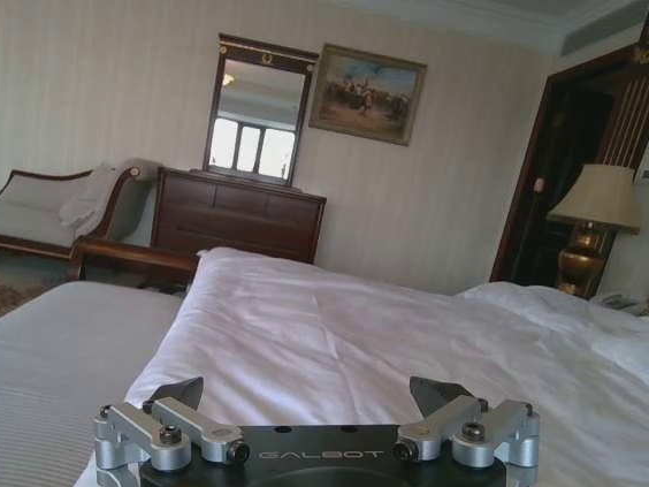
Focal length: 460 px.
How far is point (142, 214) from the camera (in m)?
3.41
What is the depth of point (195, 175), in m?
3.04
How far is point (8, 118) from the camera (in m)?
3.34
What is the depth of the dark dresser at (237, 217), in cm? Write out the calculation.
Real size ≈ 113.0 cm
Opposite edges: (155, 208), (320, 226)
Size in pixels = √((320 − 155)² + (226 − 208)²) = 166 px
Depth = focal length × real size / size in pixels = 460 × 113.0 / 166 = 313.1 cm
